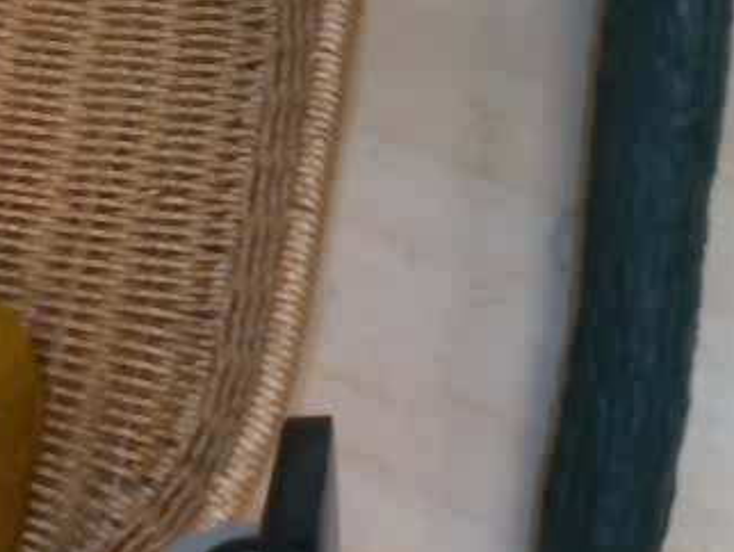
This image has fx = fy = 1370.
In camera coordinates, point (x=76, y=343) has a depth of 43.9 centimetres.
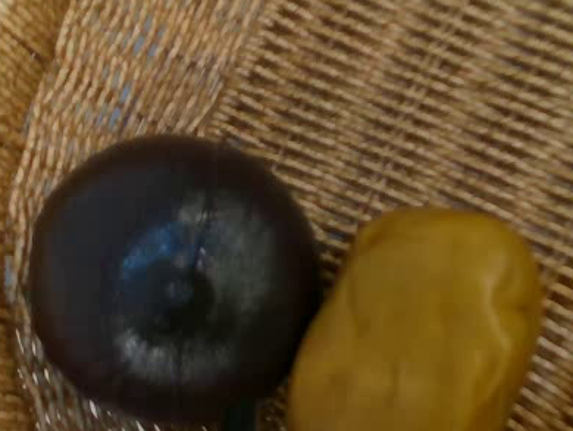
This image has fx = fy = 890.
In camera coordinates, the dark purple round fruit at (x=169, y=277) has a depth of 22.3 centimetres.
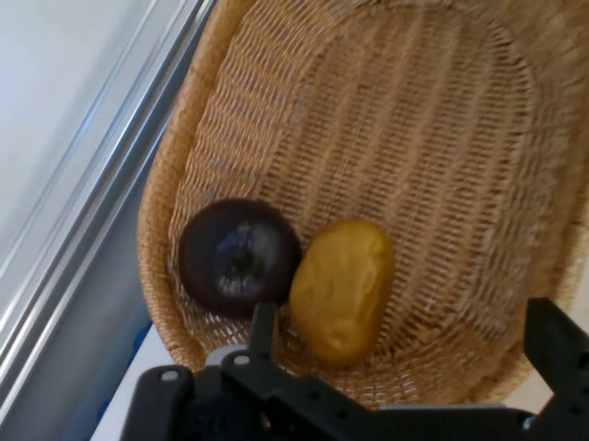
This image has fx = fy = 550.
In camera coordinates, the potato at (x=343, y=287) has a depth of 33.4 centimetres.
